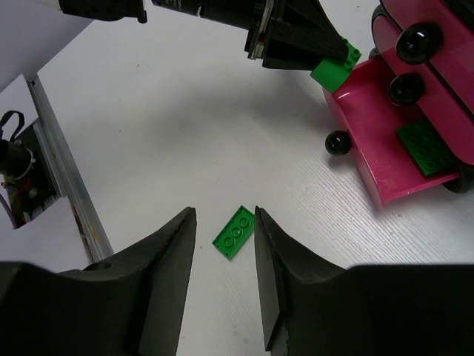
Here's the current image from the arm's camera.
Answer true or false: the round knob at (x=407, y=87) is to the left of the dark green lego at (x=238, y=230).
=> false
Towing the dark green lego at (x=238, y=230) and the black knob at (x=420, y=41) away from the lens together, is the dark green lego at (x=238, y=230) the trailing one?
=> no
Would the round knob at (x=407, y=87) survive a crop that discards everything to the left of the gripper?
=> yes
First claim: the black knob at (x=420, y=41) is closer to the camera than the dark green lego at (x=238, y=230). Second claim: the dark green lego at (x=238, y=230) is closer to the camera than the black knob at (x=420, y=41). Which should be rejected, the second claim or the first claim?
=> the second claim
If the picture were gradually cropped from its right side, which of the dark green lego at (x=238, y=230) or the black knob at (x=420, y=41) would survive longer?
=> the dark green lego
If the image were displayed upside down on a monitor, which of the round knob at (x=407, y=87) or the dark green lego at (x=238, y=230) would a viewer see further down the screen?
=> the round knob
